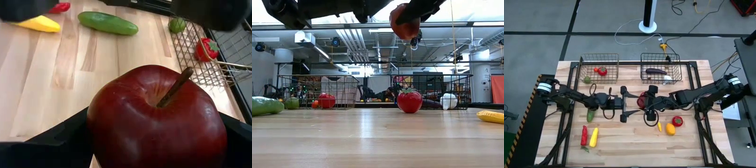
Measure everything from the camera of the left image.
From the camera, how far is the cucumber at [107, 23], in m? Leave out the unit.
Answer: 0.406
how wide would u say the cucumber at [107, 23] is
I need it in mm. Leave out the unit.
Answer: 48
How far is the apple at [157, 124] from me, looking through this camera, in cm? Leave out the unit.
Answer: 5.7
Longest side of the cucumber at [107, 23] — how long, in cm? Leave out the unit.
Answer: 16.6
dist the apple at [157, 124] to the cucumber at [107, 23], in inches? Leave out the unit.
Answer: 15.7
